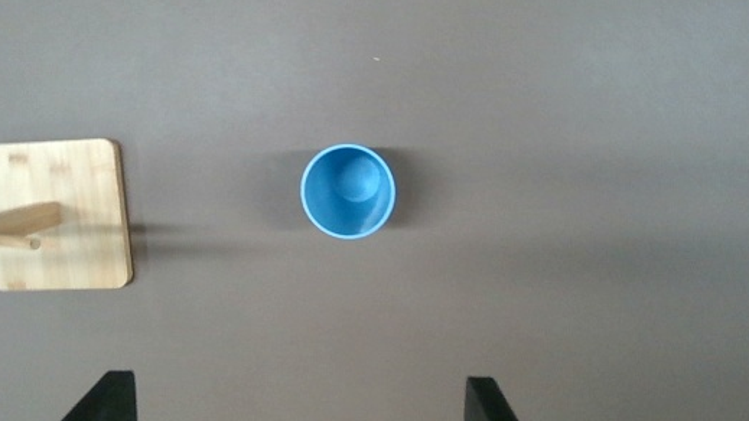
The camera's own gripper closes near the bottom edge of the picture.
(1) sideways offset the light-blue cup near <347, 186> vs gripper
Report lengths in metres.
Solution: Right 0.020 metres
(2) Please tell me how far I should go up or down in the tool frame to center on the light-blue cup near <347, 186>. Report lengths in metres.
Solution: Up 0.037 metres
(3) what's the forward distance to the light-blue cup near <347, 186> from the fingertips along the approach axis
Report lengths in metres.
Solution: ~0.404 metres
